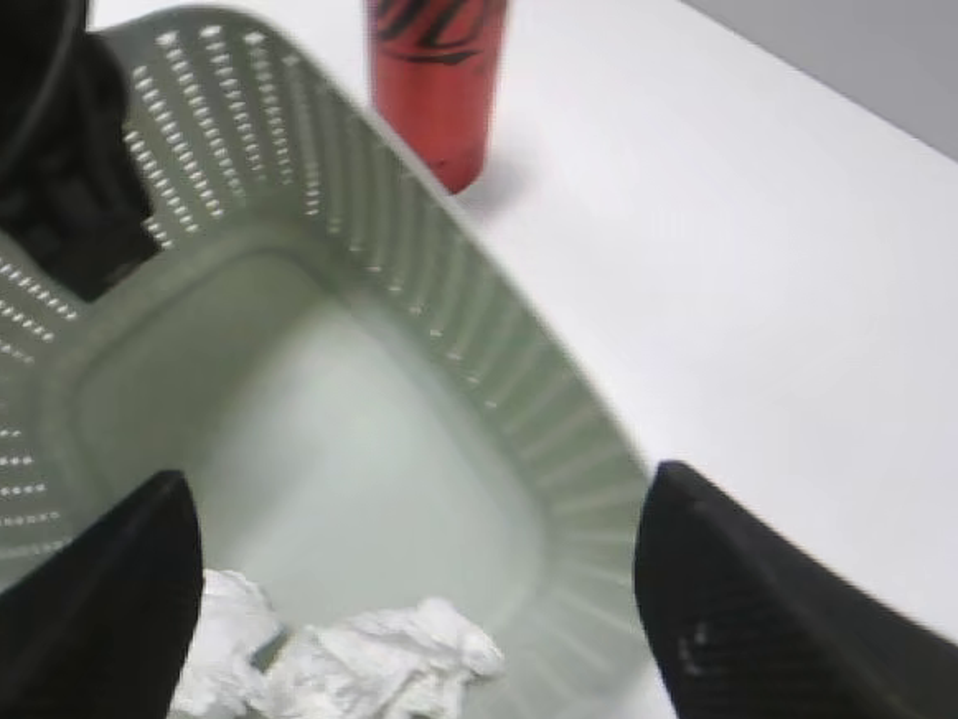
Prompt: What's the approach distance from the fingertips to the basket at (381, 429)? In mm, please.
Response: 178 millimeters ahead.

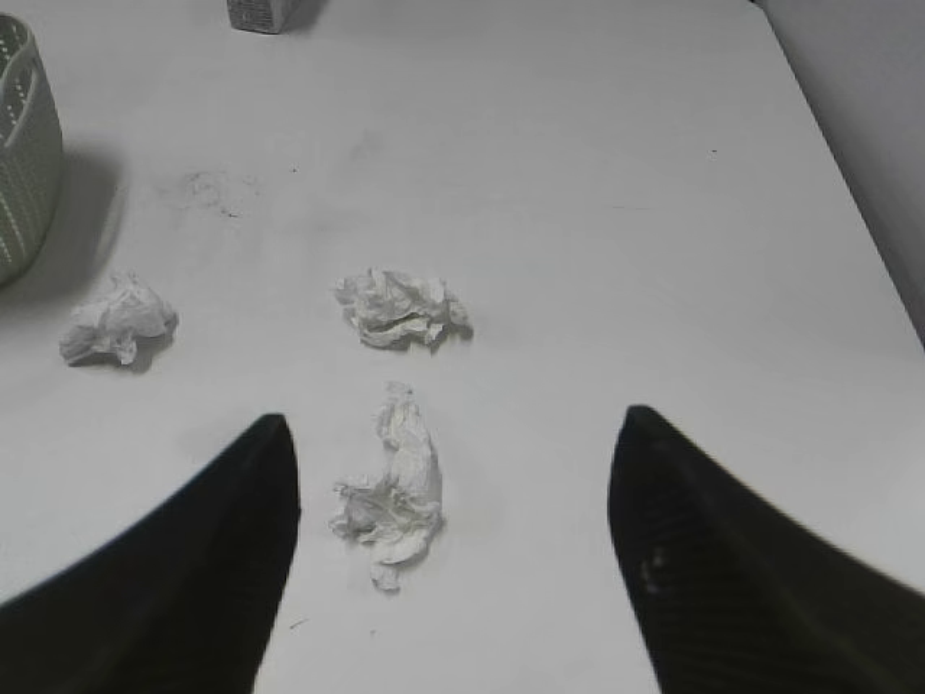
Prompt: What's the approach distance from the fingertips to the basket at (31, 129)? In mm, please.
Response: 267 millimeters ahead.

